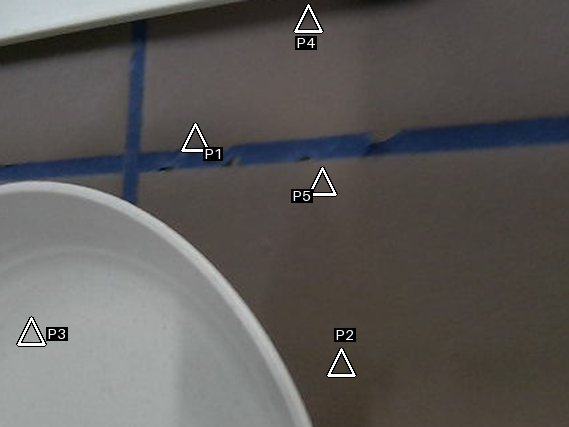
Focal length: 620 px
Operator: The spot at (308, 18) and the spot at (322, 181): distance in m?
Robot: 0.073
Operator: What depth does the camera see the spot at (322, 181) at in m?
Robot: 0.258
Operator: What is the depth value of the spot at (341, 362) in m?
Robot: 0.242
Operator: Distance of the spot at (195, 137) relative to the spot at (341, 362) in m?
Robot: 0.124
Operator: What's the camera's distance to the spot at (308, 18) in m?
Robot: 0.272
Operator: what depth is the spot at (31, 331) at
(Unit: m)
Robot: 0.207
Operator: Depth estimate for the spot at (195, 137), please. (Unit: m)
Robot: 0.292
